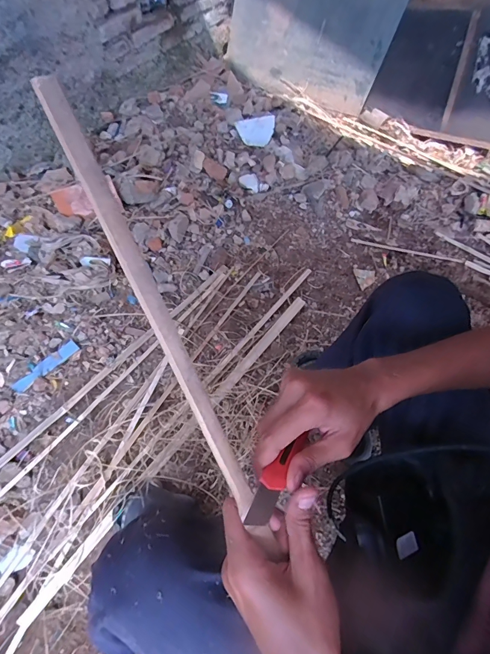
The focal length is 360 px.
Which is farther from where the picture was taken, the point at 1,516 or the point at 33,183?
the point at 33,183

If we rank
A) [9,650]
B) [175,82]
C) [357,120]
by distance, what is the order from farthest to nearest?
[175,82] > [357,120] > [9,650]

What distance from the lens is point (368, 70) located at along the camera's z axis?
1.323 meters

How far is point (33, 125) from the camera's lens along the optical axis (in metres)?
1.296

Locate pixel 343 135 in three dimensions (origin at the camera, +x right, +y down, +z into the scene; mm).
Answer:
(375, -728, 1383)

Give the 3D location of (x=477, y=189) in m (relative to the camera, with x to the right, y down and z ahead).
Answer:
(0.767, -0.455, 1.201)

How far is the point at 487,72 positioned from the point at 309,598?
4.921 ft

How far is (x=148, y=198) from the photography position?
1.234 m

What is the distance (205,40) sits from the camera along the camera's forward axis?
1.565 metres

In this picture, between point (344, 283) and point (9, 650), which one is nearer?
point (9, 650)

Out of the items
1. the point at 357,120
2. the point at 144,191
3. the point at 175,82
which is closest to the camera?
the point at 144,191

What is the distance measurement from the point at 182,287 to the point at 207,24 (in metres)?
1.223

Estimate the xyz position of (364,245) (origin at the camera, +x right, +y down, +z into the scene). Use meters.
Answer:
(0.392, -0.268, 1.193)

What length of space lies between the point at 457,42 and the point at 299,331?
107.3 centimetres

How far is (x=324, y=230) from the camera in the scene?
1.215 metres

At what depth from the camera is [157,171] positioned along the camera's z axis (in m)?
1.340

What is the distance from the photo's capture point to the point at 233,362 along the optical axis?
3.232 feet

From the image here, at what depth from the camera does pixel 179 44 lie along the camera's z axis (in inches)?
58.45

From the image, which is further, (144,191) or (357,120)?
(357,120)

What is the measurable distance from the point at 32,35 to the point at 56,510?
1.389m

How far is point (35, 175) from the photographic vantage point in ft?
4.361

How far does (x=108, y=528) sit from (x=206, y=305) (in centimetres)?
61.5

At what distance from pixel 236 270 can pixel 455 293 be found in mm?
755
